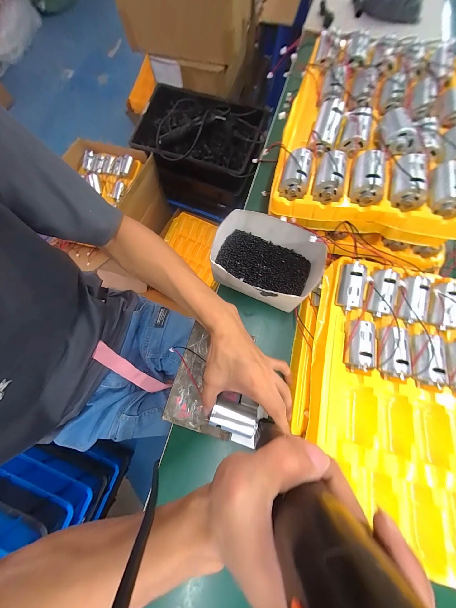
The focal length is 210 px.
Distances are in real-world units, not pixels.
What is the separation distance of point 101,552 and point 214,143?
95.5 centimetres

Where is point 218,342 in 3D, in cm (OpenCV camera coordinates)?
(-1.1, 4.6, 25.0)

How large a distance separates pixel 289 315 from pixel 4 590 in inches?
14.79

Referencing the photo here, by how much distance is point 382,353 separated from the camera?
10.28 inches

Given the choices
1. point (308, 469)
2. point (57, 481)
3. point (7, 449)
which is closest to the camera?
point (308, 469)

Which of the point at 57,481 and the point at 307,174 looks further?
the point at 57,481

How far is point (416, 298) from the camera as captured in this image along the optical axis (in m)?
0.271

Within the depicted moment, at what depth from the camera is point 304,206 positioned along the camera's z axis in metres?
0.261

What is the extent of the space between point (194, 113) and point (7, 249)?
2.715 feet

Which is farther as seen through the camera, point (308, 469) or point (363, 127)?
point (363, 127)

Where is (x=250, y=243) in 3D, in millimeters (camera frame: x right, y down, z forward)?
(39, -102, 348)

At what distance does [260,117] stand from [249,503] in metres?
0.936

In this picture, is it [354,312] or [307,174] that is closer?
[307,174]

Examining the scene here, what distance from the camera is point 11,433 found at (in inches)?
10.03

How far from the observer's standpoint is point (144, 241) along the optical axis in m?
0.291

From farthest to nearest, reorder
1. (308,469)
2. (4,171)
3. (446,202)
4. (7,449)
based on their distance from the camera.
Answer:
1. (7,449)
2. (446,202)
3. (4,171)
4. (308,469)

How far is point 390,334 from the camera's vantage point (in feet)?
0.863

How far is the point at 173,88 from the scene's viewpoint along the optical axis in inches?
29.27

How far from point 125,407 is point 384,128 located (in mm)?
593

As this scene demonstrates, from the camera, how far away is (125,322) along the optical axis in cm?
40.4

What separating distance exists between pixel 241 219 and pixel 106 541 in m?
0.371

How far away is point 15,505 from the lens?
20.24 inches

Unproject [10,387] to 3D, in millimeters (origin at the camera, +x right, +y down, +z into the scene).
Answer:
(-250, 96, 238)
